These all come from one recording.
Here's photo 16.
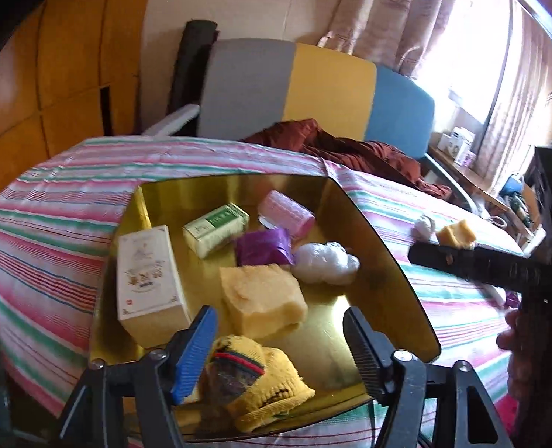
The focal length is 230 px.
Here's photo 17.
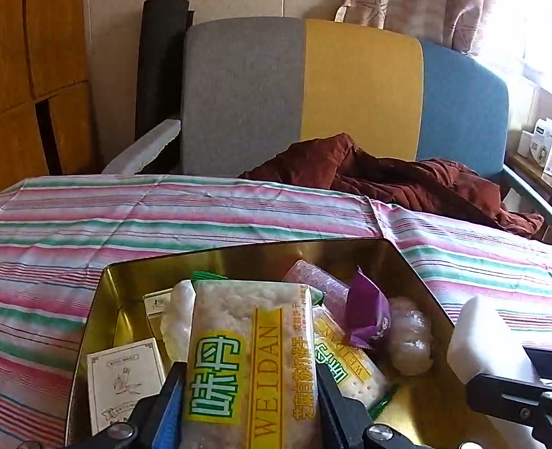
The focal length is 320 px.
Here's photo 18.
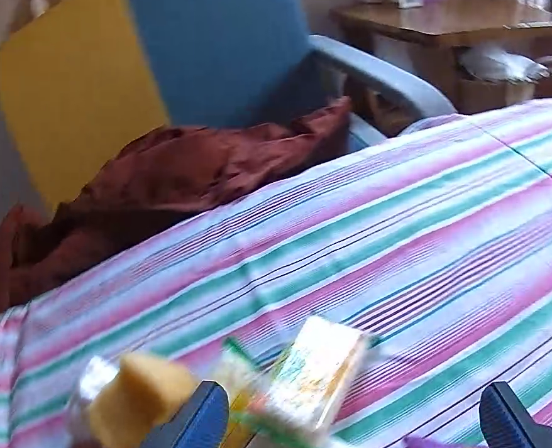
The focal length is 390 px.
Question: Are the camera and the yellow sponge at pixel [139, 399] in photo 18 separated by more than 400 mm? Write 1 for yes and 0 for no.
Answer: 0

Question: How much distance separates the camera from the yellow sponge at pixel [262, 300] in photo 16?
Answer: Roughly 170 mm.

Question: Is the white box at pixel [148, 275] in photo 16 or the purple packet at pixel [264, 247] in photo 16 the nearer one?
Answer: It looks like the white box is nearer.

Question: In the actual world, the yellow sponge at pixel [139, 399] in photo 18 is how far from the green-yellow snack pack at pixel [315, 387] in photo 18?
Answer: roughly 116 mm

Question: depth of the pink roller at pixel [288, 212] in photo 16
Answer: 276 mm, roughly.

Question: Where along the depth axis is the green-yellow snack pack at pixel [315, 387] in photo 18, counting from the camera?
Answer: I'd say 220 mm.

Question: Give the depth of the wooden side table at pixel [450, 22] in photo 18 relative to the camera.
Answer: Around 773 mm.

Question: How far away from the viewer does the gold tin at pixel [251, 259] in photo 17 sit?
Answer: Somewhere near 292 mm.

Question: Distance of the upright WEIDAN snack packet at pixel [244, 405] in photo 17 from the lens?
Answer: Depth: 86 mm.

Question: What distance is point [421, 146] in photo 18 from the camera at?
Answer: Point [421, 146] in photo 18 sits about 431 mm away.

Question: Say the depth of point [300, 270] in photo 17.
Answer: 284 mm.

